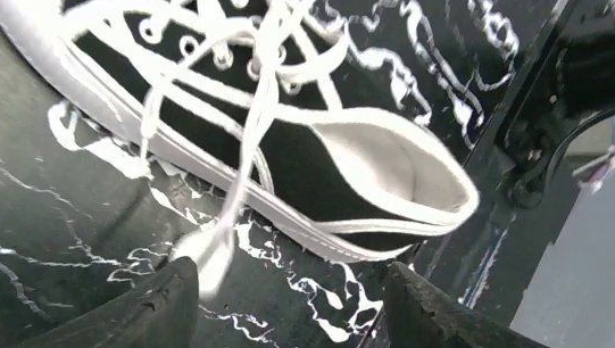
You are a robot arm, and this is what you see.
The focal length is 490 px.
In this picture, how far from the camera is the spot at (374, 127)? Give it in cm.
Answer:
20.1
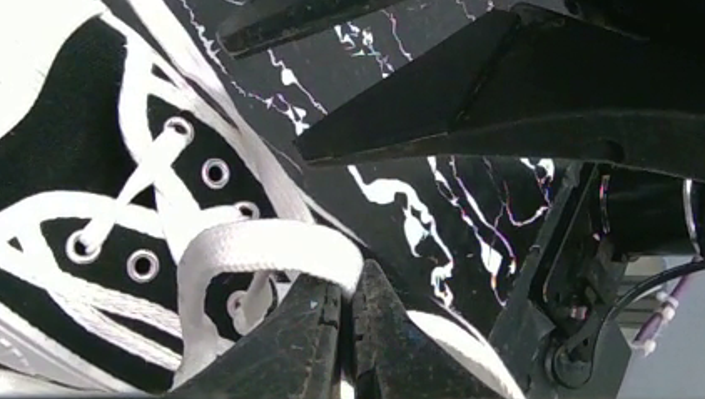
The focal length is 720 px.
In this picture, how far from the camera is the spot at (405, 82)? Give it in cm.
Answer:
19.1
